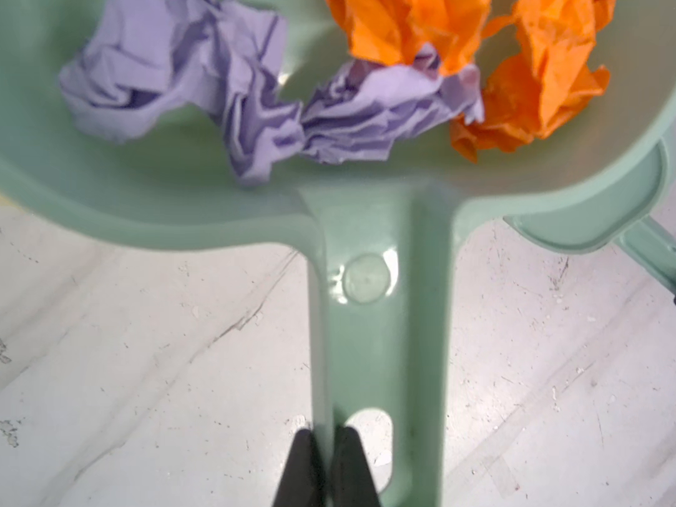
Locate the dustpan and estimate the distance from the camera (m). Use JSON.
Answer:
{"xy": [0, 9], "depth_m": 0.068}

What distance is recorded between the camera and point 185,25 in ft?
0.266

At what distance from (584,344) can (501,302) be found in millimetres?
91

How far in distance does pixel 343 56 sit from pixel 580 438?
44.8cm

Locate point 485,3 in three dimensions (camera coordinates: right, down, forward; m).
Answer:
(0.030, -0.048, 0.083)

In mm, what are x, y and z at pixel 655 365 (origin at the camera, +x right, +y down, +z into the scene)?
(310, 100, 428)

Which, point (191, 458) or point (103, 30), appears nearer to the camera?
point (103, 30)

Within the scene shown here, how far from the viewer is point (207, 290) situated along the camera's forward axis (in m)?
0.378

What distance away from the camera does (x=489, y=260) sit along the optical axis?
40.7 centimetres

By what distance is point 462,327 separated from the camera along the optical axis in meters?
0.405

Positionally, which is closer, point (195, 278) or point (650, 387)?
point (195, 278)

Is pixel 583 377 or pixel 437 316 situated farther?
pixel 583 377

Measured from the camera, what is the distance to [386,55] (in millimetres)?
92

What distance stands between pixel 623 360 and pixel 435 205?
0.443m

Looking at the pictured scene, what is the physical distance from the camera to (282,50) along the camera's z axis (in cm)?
8.9

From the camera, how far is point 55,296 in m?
0.364

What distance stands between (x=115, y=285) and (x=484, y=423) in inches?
13.94

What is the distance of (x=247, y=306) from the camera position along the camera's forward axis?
1.254 ft
